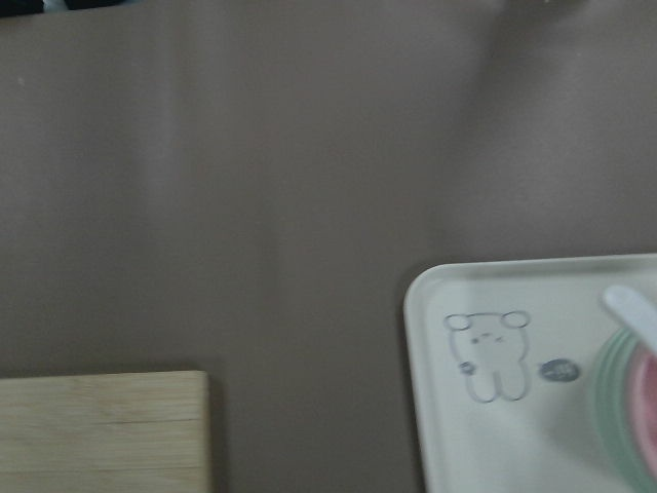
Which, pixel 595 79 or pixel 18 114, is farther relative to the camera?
pixel 18 114

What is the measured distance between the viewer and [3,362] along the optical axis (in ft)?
1.21

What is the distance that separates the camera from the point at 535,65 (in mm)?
409

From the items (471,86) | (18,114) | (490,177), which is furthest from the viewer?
(18,114)

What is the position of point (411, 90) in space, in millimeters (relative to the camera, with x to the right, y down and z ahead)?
(71, -136, 411)

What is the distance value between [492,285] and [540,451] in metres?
0.12

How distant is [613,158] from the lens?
38.0 cm

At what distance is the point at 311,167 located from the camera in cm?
39.7

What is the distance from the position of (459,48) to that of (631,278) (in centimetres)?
23.6

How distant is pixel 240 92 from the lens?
1.387ft

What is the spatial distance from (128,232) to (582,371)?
0.36 meters

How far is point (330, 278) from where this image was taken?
0.37 m

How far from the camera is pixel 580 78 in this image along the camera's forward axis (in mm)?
403

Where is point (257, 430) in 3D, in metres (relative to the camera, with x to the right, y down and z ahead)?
(-0.051, 0.129, 0.341)

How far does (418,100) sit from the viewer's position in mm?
408

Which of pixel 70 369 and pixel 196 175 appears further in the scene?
pixel 196 175

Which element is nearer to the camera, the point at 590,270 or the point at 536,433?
the point at 536,433

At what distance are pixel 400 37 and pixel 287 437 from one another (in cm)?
34.7

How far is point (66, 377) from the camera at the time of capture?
1.131 ft

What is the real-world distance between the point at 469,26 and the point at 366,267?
241 mm

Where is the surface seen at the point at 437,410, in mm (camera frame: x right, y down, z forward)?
(76, 112, 334)

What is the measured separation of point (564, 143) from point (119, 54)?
402mm

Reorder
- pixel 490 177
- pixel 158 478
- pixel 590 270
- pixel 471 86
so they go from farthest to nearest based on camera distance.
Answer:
pixel 471 86 → pixel 490 177 → pixel 590 270 → pixel 158 478
